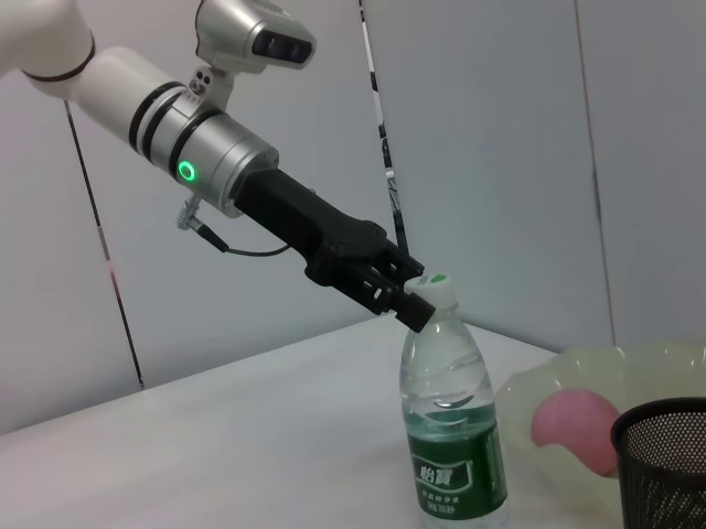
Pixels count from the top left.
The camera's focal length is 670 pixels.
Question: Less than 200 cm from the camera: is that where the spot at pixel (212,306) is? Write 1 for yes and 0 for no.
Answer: 1

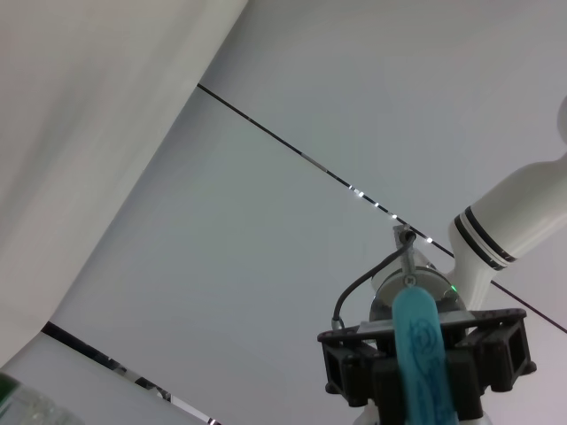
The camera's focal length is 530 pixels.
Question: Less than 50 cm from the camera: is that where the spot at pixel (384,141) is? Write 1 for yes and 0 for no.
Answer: 0

